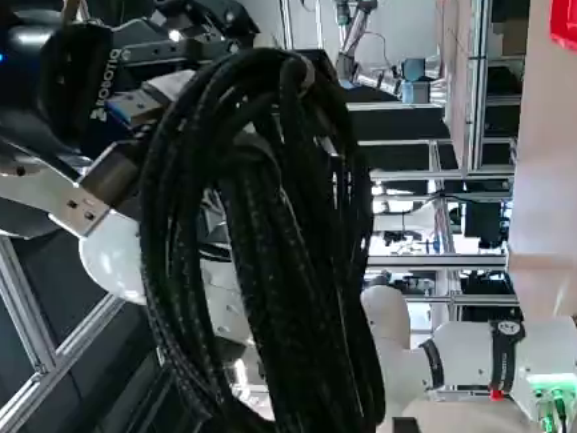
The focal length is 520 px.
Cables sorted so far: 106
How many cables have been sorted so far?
So far, 106 cables have been sorted.
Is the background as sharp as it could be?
No, it's somewhat soft and grainy.
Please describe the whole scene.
A thick loop of black cable fills the middle of the view, with metal USB plugs beside it and a dark gripper marked Robotiq at the upper left. Behind it are white robot arm parts, silver metal frames and dark panels, with a pale surface along the right side. The view appears to be turned on its side.
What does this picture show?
A bundle of coiled black cable with USB plugs is held up close to the camera in a robotics workspace with white robot arms and metal framing.
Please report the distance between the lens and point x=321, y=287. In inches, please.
Approximately 7.1 in.
